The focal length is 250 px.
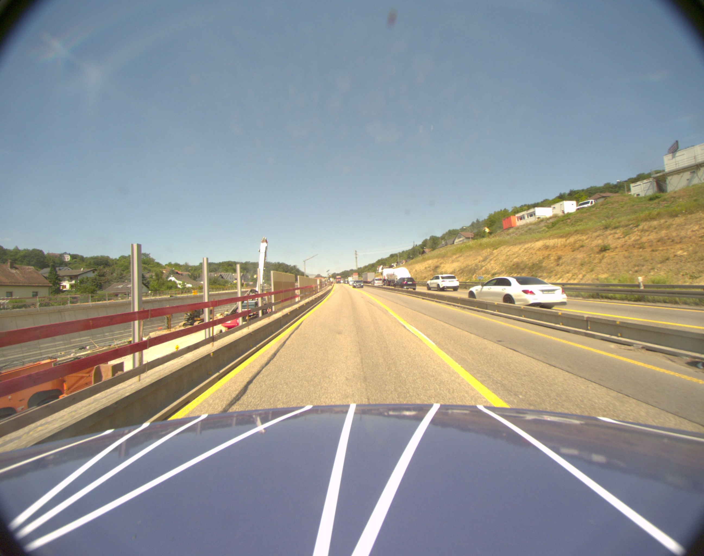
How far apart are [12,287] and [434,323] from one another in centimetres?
7857

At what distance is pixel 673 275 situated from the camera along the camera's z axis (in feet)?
46.0

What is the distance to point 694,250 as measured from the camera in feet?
47.9

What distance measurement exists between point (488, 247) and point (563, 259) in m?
19.9

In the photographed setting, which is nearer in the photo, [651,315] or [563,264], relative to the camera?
[651,315]

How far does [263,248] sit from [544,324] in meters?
44.7

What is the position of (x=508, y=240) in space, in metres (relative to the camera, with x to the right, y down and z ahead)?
(24.76, -6.41, 39.42)

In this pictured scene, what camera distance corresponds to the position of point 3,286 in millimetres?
46355

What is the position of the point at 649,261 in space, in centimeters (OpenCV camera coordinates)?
(1939, -129, 1617)

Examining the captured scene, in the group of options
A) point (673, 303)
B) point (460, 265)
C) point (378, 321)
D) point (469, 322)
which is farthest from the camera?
point (460, 265)

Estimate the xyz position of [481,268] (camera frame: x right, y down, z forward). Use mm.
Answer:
(18463, -1824, 35623)

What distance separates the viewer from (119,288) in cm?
7177

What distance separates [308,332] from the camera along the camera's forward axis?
26.4 feet

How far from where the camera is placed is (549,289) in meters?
9.22

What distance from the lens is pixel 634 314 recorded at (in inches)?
373

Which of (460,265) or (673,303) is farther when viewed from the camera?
(460,265)

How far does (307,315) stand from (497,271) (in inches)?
1111

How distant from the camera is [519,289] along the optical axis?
10155mm

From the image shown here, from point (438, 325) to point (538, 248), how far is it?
2835cm

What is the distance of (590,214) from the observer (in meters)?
37.8

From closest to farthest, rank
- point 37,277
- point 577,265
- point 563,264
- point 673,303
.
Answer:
point 673,303 → point 577,265 → point 563,264 → point 37,277

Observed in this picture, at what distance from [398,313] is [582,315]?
705cm

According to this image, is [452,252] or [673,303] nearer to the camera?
[673,303]
